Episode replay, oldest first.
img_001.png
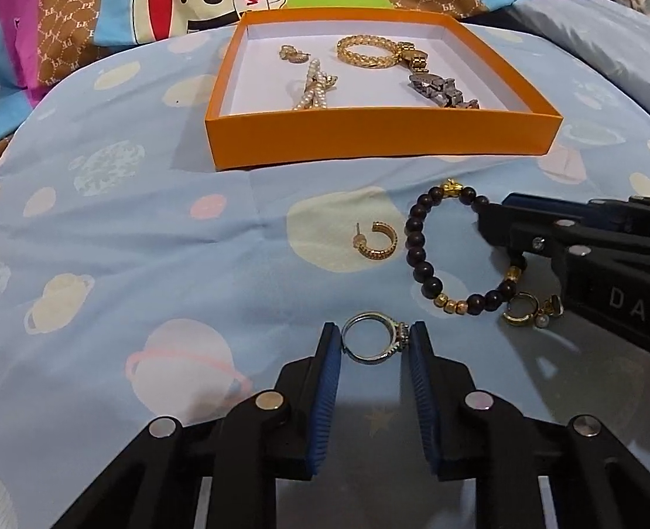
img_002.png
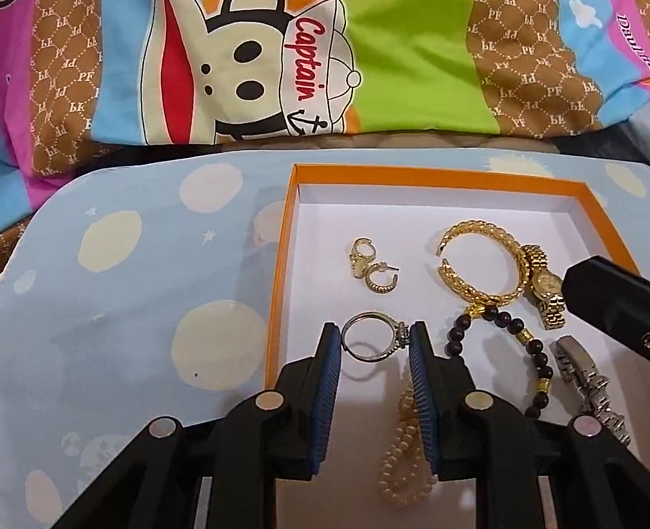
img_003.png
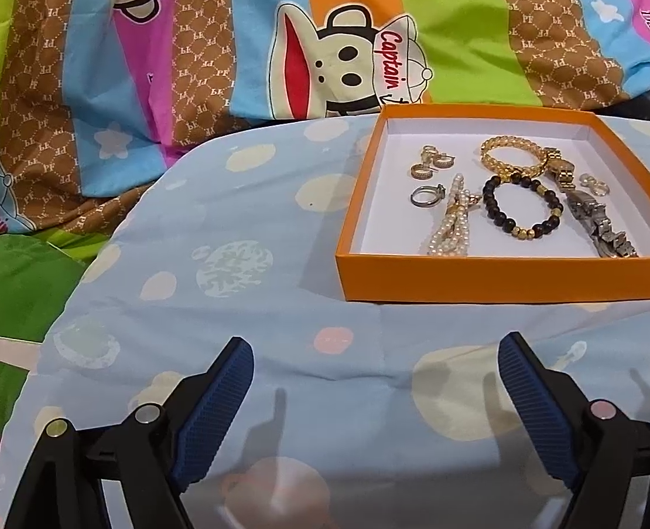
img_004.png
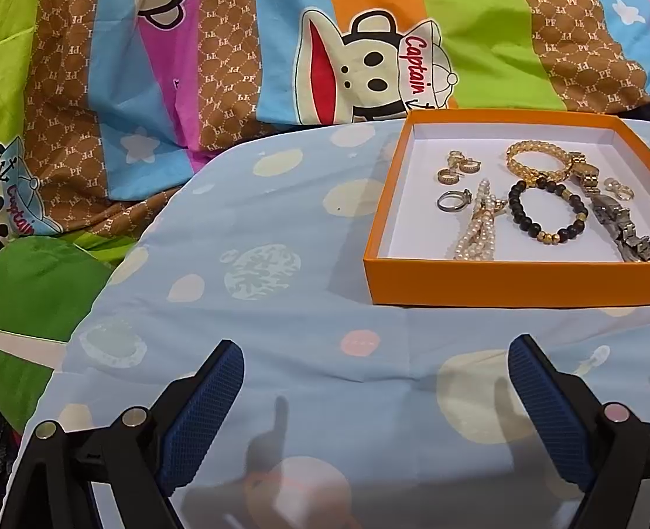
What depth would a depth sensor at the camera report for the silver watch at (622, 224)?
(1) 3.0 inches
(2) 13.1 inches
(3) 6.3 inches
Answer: (3) 6.3 inches
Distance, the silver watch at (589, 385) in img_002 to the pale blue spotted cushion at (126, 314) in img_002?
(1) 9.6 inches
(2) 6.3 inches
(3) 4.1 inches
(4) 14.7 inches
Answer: (1) 9.6 inches
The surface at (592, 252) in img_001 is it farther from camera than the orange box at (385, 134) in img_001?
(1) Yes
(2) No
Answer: (2) No
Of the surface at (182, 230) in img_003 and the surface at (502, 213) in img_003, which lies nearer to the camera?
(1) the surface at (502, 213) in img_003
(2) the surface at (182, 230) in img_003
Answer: (1) the surface at (502, 213) in img_003
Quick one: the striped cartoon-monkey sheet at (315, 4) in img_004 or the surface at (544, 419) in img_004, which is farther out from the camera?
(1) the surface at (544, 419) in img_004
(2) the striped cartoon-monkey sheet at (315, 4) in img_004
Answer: (2) the striped cartoon-monkey sheet at (315, 4) in img_004
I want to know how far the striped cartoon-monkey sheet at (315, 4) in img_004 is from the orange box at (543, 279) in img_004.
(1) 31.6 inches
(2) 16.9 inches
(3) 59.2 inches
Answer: (2) 16.9 inches
